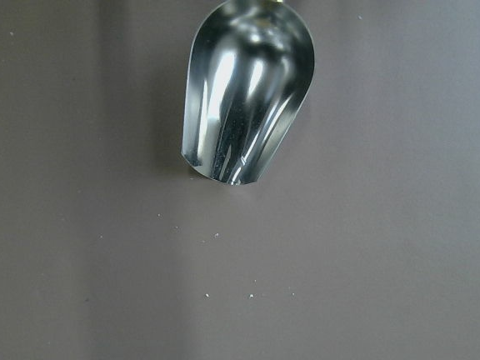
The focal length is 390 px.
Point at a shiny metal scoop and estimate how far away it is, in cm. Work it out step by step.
Position in the image: (252, 58)
Endpoints: (187, 79), (301, 102)
Apparent size = sqrt((301 - 187)^2 + (102 - 79)^2) = 116 px
Real size: about 9.0 cm
Depth = focal length * real size / apparent size = 390 * 9.0 / 116 = 30.3 cm
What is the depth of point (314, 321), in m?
0.35
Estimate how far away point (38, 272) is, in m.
0.34
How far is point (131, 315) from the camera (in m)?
0.34
